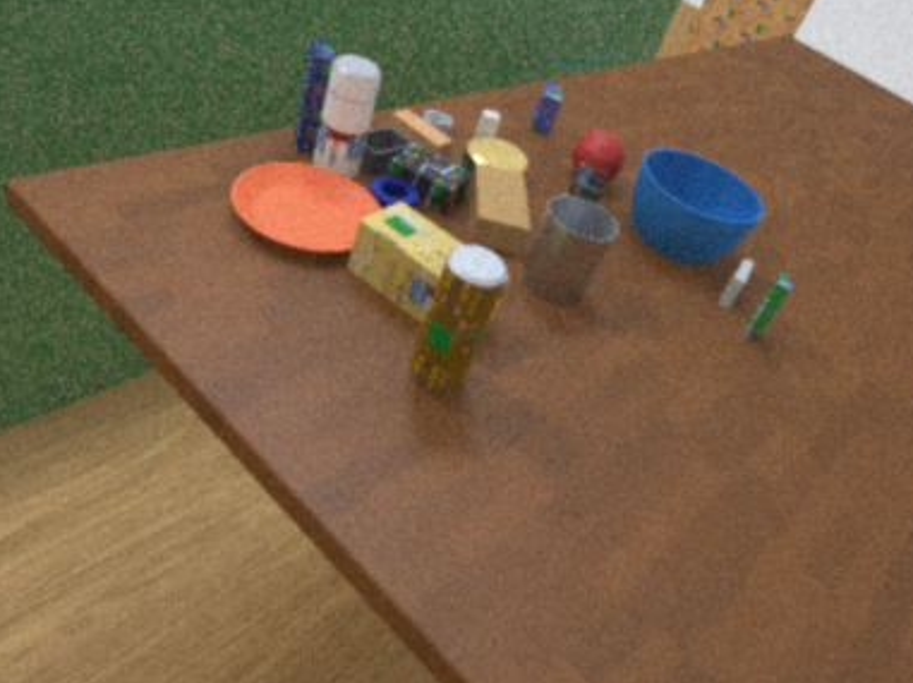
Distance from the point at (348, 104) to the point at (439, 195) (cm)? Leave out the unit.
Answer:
14.6
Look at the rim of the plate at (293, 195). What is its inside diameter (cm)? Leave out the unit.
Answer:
15.3
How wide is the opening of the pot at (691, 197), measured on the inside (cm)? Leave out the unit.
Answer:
16.1
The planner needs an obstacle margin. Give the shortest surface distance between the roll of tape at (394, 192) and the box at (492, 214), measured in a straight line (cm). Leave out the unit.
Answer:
6.7
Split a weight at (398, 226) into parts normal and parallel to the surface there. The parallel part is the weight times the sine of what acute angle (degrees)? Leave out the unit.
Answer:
0
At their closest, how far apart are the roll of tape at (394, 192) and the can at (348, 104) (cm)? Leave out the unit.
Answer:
2.8
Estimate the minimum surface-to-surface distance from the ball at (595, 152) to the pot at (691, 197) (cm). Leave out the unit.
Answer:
3.0
